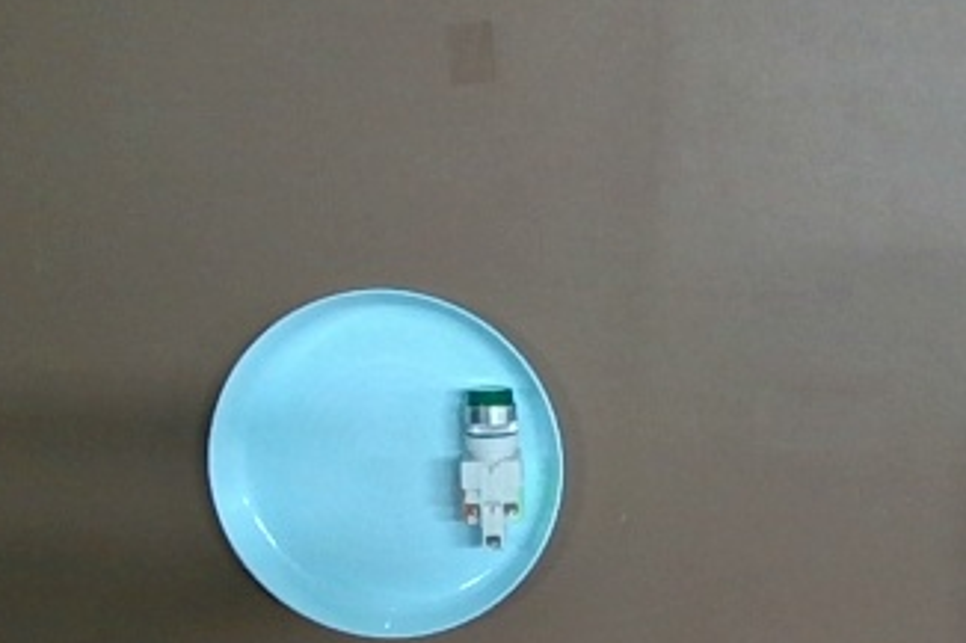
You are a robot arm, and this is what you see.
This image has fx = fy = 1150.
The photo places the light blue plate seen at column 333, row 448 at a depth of 60.9 cm.
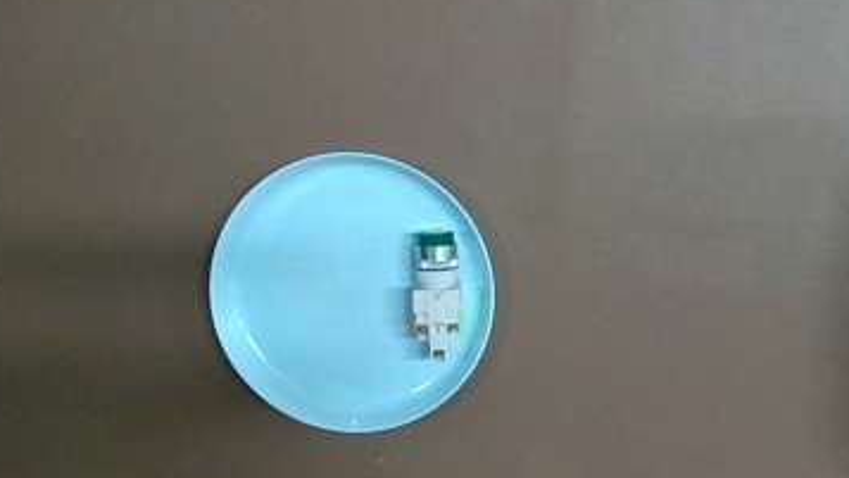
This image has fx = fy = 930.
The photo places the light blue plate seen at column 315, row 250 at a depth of 60.6 cm.
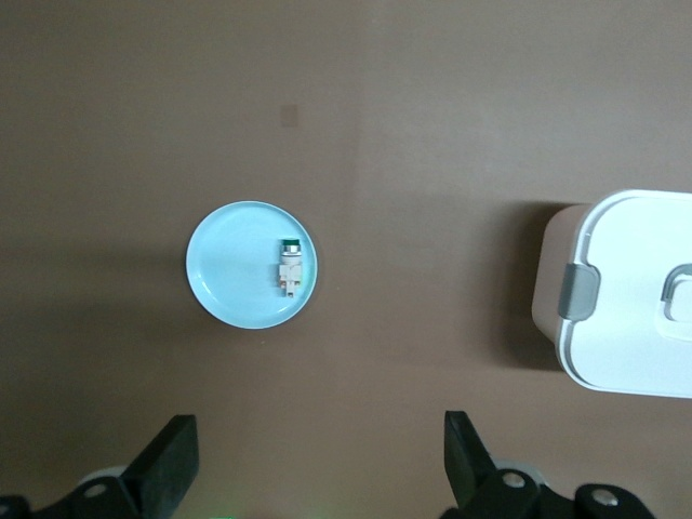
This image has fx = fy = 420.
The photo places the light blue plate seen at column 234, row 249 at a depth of 60.4 cm.
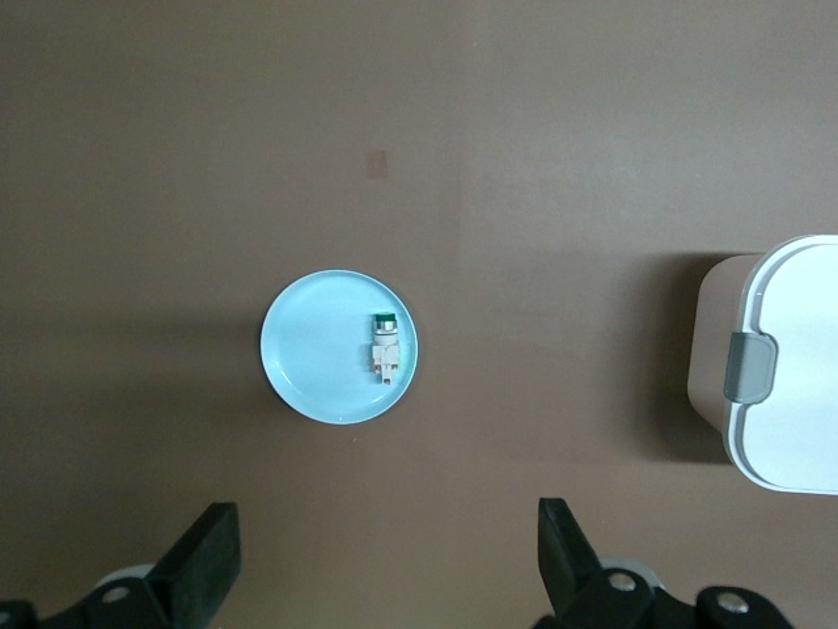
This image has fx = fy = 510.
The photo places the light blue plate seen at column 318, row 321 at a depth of 60.5 cm.
